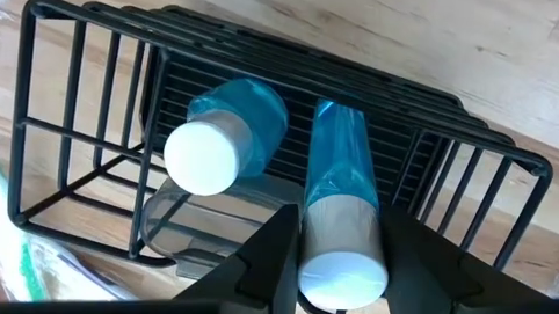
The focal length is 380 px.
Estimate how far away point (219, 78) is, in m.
0.19
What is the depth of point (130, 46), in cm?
19.2
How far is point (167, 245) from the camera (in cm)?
12.4
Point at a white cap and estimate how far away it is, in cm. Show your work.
Position in the image: (207, 147)
Edge pixels: (185, 189), (227, 111)
Size in the image = sqrt((227 - 185)**2 + (189 - 111)**2) = 89 px
Physical size ~ 2.8 cm
Depth = focal length * physical size / size in the image = 380 * 2.8 / 89 = 12.0 cm
